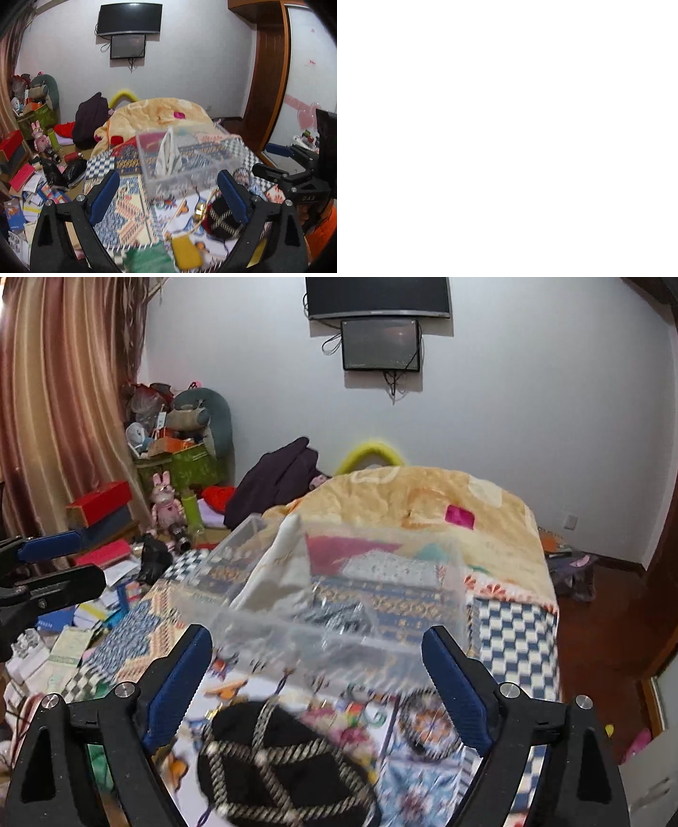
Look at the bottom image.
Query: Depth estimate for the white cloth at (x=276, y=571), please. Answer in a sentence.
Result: In this image, the depth of the white cloth at (x=276, y=571) is roughly 28.5 centimetres.
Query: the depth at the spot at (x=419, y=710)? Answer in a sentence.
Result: The distance from the camera to the spot at (x=419, y=710) comes out to 21.8 centimetres.
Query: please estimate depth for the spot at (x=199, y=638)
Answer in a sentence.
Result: Measured from the camera, the spot at (x=199, y=638) is 9.5 centimetres away.
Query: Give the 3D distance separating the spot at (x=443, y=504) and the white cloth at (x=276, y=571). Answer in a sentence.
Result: The spot at (x=443, y=504) and the white cloth at (x=276, y=571) sit about 62.2 centimetres from each other.
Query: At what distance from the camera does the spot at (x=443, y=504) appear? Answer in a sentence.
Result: From the viewpoint of this photo, the spot at (x=443, y=504) is 77.4 centimetres away.
